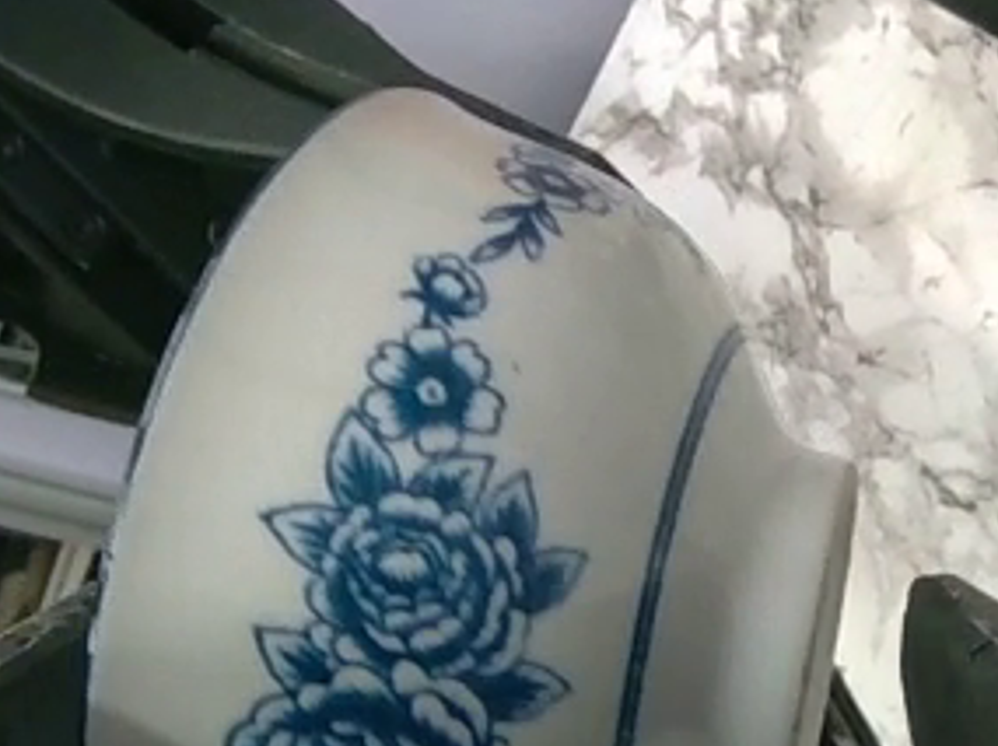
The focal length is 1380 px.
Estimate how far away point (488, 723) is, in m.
0.119
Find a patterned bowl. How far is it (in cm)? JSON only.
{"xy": [474, 569], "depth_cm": 11.9}
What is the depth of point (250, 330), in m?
0.122
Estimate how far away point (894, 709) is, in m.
0.403
